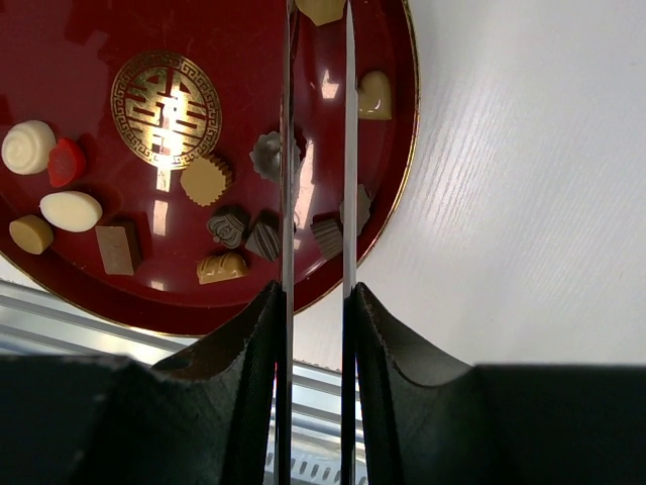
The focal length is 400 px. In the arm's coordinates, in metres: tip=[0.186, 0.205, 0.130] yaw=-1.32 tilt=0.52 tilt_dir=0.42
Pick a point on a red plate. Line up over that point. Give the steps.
Red plate: at (66, 47)
Spot straight below the gripper: (337, 207)
Gap right in the image ≈ -0.162 m
Gap up in the image ≈ 0.094 m
Image right, in the arm's axes = (cos(yaw), sin(yaw)) = (cos(-1.32), sin(-1.32)) = (0.248, -0.969)
Image up, in the arm's axes = (-sin(yaw), cos(yaw)) = (0.969, 0.248)
Move = gap right × image right + gap up × image up = -0.162 × (0.248, -0.969) + 0.094 × (0.969, 0.248) = (0.051, 0.180) m
Goal = tip + move = (0.186, 0.205) + (0.051, 0.180) = (0.237, 0.385) m
Length of the move = √(0.051² + 0.180²) = 0.187 m
Lined up before the move (within 0.02 m)? 0.187 ≥ 0.02, so no
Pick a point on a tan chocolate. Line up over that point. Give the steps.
Tan chocolate: at (227, 267)
Spot straight below the gripper: (337, 207)
Gap right in the image ≈ -0.071 m
Gap up in the image ≈ -0.039 m
Image right, in the arm's axes = (cos(yaw), sin(yaw)) = (cos(-1.32), sin(-1.32)) = (0.248, -0.969)
Image up, in the arm's axes = (-sin(yaw), cos(yaw)) = (0.969, 0.248)
Move = gap right × image right + gap up × image up = -0.071 × (0.248, -0.969) + (-0.039) × (0.969, 0.248) = (-0.055, 0.059) m
Goal = tip + move = (0.186, 0.205) + (-0.055, 0.059) = (0.131, 0.264) m
Length of the move = √((-0.055)² + 0.059²) = 0.081 m
Lined up before the move (within 0.02 m)? 0.081 ≥ 0.02, so no
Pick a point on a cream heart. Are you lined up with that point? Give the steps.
Cream heart: at (375, 101)
Spot straight below the gripper: (337, 207)
Gap right in the image ≈ 0.022 m
Gap up in the image ≈ 0.065 m
Image right, in the arm's axes = (cos(yaw), sin(yaw)) = (cos(-1.32), sin(-1.32)) = (0.248, -0.969)
Image up, in the arm's axes = (-sin(yaw), cos(yaw)) = (0.969, 0.248)
Move = gap right × image right + gap up × image up = 0.022 × (0.248, -0.969) + 0.065 × (0.969, 0.248) = (0.068, -0.005) m
Goal = tip + move = (0.186, 0.205) + (0.068, -0.005) = (0.254, 0.200) m
Length of the move = √(0.068² + (-0.005)²) = 0.068 m
Lined up (within 0.02 m)? 0.068 ≥ 0.02, so no
